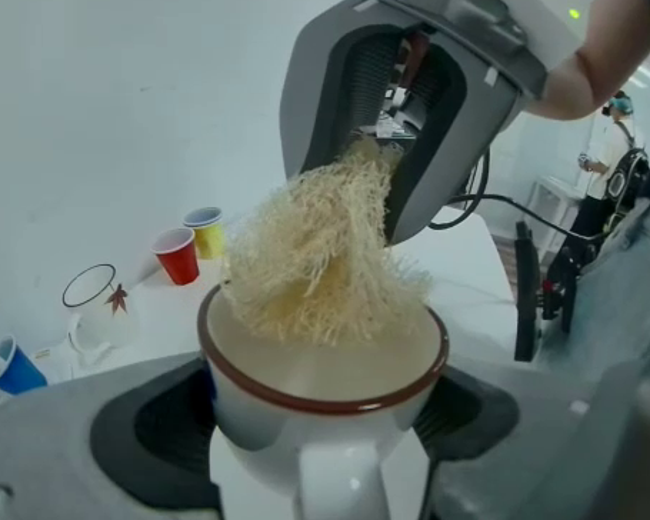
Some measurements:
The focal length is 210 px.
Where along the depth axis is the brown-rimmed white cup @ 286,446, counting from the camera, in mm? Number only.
68
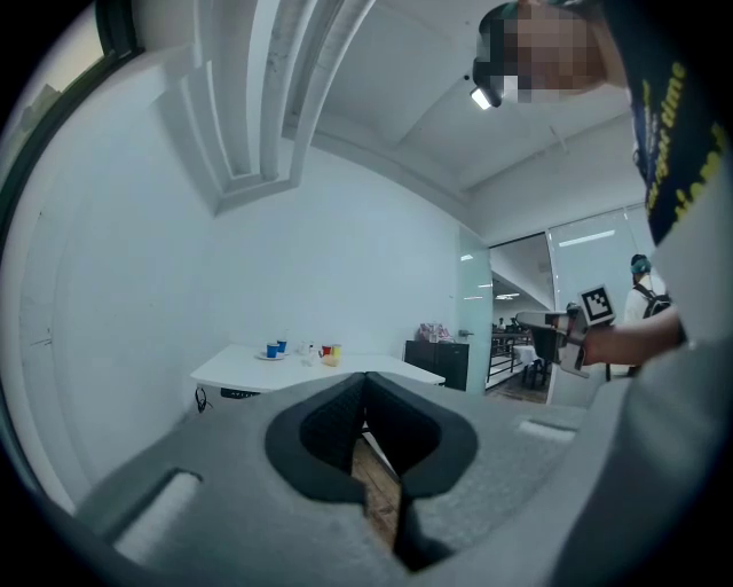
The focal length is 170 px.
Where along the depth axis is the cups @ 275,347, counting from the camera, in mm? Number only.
888
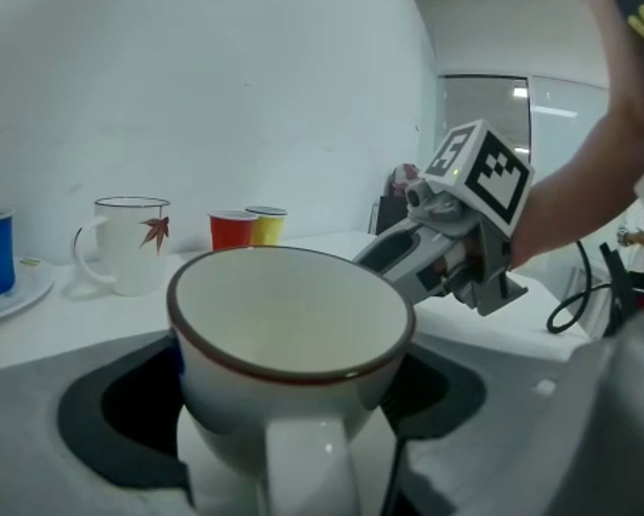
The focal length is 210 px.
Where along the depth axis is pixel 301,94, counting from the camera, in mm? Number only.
406
